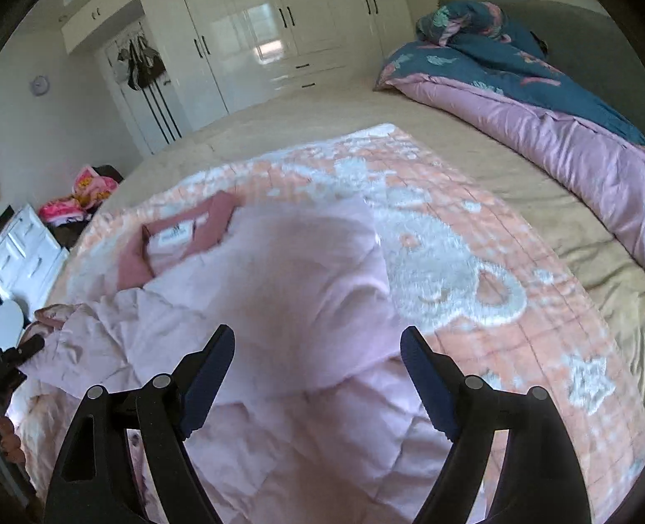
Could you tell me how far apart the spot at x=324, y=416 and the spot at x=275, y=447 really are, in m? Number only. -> 0.043
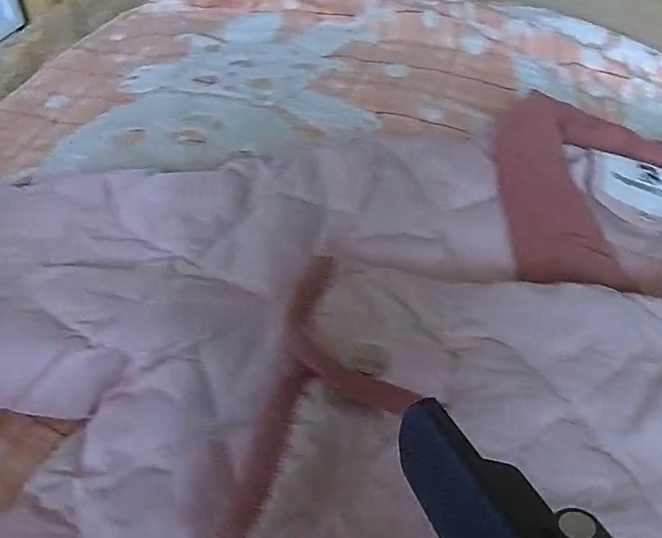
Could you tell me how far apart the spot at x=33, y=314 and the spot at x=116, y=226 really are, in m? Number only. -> 0.080
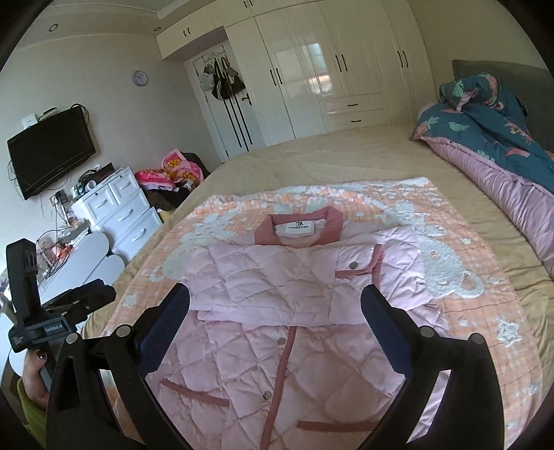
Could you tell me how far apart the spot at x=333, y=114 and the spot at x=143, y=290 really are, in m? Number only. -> 2.573
